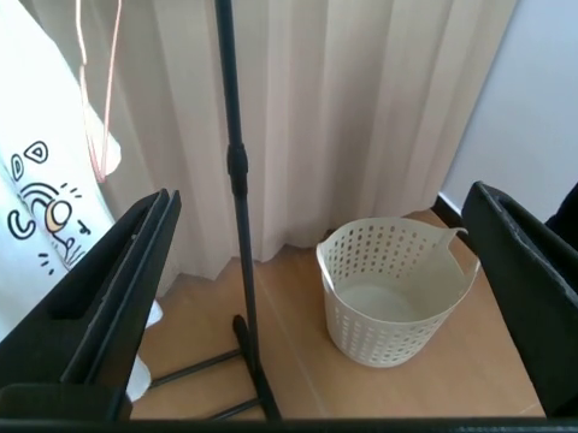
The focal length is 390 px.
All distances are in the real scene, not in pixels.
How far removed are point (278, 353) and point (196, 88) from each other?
0.83 metres

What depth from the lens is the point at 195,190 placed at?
43.42 inches

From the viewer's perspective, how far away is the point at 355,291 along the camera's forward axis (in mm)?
1387

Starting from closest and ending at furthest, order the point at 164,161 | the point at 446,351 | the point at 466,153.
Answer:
the point at 164,161
the point at 446,351
the point at 466,153

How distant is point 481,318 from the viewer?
1361 mm

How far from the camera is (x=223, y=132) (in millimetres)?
1101

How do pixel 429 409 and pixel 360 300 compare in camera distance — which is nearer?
pixel 429 409

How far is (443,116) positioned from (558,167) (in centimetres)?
37.7

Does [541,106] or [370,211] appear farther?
[370,211]

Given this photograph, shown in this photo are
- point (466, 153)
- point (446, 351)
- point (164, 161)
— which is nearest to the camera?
point (164, 161)

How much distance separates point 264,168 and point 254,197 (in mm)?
132

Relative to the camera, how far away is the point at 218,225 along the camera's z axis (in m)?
1.29

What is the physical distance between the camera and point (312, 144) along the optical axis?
1185 mm

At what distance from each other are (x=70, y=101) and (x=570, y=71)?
1192 millimetres

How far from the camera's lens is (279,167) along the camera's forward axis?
3.963 ft

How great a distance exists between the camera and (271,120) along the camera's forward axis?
1.06m

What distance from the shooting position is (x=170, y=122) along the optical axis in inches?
37.01

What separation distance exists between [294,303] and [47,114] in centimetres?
103.0

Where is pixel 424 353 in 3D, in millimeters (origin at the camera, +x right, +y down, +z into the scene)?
(435, 439, 1268)

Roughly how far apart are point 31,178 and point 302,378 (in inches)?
37.22

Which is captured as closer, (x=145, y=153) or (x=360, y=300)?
(x=145, y=153)

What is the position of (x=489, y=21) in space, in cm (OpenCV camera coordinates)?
(57.4, -56.1, 112.2)

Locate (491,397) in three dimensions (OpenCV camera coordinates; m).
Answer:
(0.605, 0.542, 1.171)
